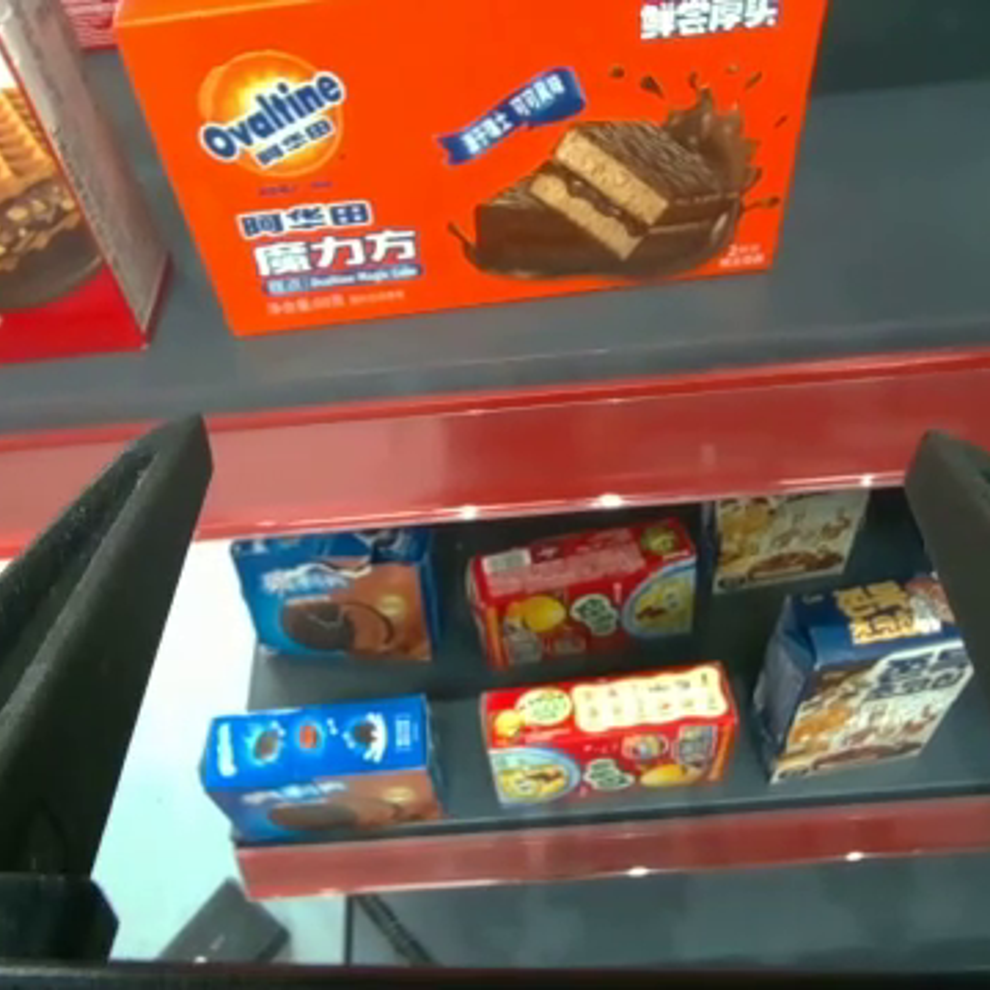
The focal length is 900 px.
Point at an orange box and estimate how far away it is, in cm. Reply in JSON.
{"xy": [441, 155], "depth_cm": 20.9}
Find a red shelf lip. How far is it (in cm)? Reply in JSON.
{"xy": [746, 840], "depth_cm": 50.3}
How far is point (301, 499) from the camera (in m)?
0.23
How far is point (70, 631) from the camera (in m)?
0.09
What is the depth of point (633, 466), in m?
0.23
